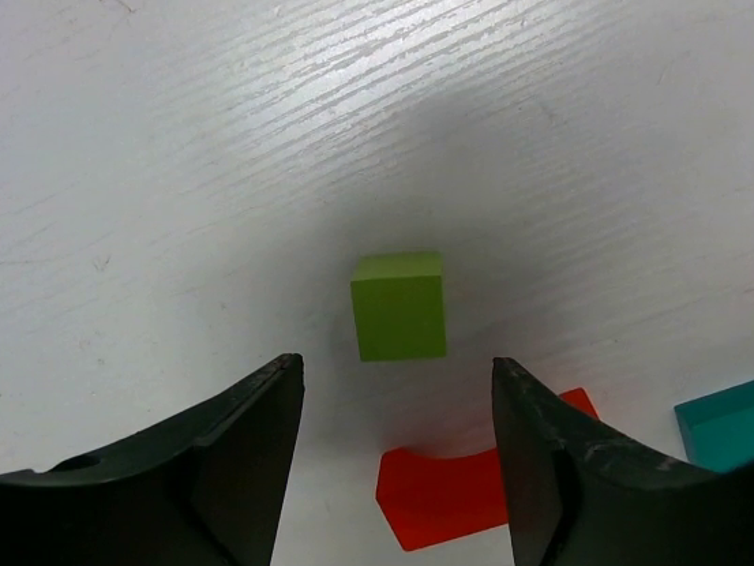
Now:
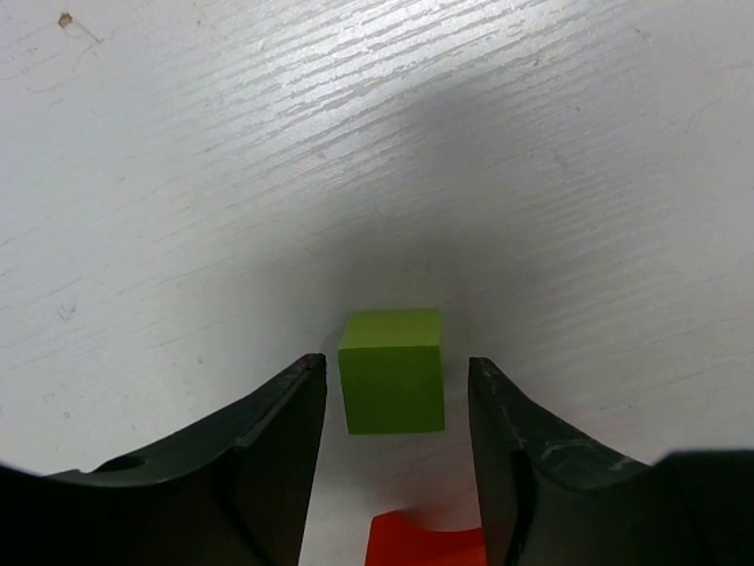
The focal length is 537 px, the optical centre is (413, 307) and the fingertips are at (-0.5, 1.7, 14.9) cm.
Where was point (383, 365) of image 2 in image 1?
[390, 297]
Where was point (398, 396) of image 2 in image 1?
[405, 325]
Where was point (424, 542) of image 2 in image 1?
[434, 469]
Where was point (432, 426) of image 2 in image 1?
[437, 351]
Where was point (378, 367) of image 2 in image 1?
[385, 299]
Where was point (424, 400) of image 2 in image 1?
[428, 326]
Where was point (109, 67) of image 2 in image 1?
[141, 35]
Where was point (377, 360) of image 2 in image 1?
[384, 292]
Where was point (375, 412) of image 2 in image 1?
[385, 339]
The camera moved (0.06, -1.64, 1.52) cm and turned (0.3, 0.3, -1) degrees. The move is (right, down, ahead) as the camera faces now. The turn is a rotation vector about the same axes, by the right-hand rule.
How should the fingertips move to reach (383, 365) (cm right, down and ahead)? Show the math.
Same point in image 1: (390, 297)
Lens distortion: small
With the camera's turn undone = (390, 297) rotated by (-0.3, -0.3, 1) degrees = (387, 299)
Parallax in y = 299 − 365 = -66 px
Pixels from centre = 299 − 307 = -8 px
Depth = (focal length × move down − pixels from centre × move ahead) / parallax = (537 × (-1.64) − (-8) × 1.52) / (-66) = (-880.68 − (-12.16)) / (-66) = -868.52 / (-66) = 13.2 cm
Right of the camera = (x − centre x) × depth / focal length = (383 − 413) × 13.2 / 537 = -0.7 cm
Down from the camera = (y − centre y) × depth / focal length = (365 − 307) × 13.2 / 537 = 1.4 cm
Offset = (right, down, depth) − fingertips = (-0.7, 1.4, 13.2) − (-0.5, 1.7, 14.9) = (-0.2, -0.3, -1.7) cm
Would closing now pinch that exact spot? maybe
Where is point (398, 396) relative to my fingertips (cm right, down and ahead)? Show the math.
Same point in image 1: (405, 325)
Lens distortion: small
With the camera's turn undone = (405, 325) rotated by (-0.3, -0.3, 1) degrees = (402, 328)
Parallax in y = 328 − 396 = -68 px
Pixels from centre = 328 − 307 = 21 px
Depth = (focal length × move down − pixels from centre × move ahead) / parallax = (537 × (-1.64) − 21 × 1.52) / (-68) = (-880.68 − 31.92) / (-68) = -912.6 / (-68) = 13.4 cm
Right of the camera = (x − centre x) × depth / focal length = (398 − 413) × 13.4 / 537 = -0.4 cm
Down from the camera = (y − centre y) × depth / focal length = (396 − 307) × 13.4 / 537 = 2.2 cm
Offset = (right, down, depth) − fingertips = (-0.4, 2.2, 13.4) − (-0.5, 1.7, 14.9) = (0.1, 0.5, -1.5) cm
Would closing now pinch that exact spot? yes
